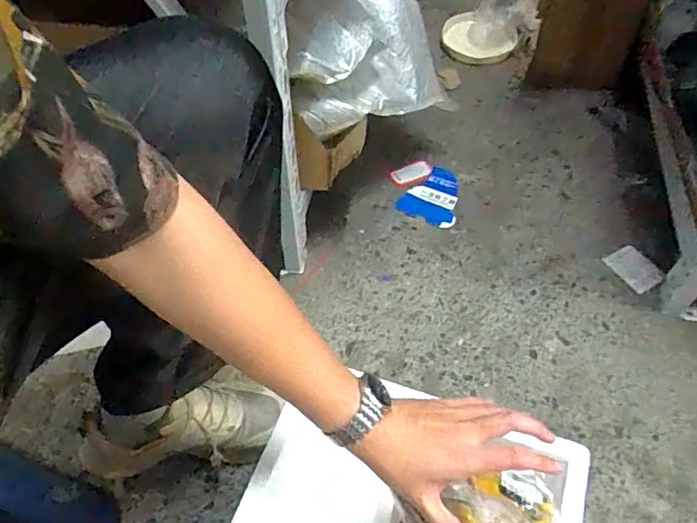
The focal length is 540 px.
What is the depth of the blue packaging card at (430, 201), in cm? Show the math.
Endpoints: (396, 200), (458, 200)
Real span ≈ 11.6 cm
Apparent span = 458 − 396 = 62 px
Distance from the camera = focal length × real span / apparent span = 540 × 11.6 / 62 = 101.0 cm
